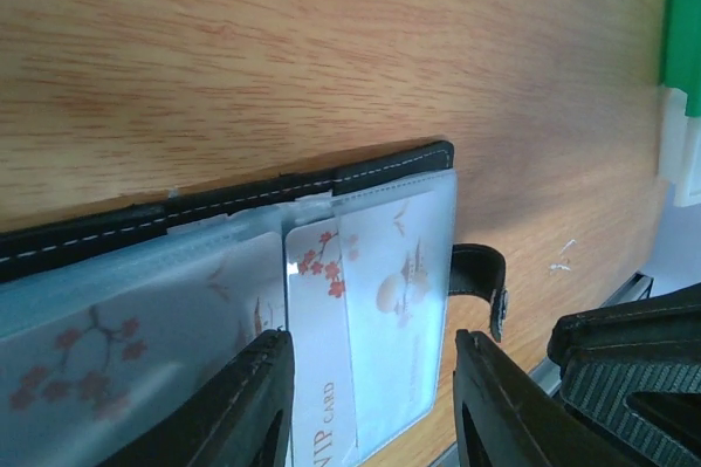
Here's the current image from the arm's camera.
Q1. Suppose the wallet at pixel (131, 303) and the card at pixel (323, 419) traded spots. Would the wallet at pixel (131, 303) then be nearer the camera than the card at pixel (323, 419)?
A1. No

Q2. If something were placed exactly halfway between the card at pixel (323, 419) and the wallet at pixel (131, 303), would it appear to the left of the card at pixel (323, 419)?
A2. Yes

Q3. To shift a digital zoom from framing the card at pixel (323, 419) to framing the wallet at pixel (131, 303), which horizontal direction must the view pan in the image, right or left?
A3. Left

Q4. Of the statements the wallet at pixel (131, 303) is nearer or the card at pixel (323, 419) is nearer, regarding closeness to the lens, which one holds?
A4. The wallet is nearer

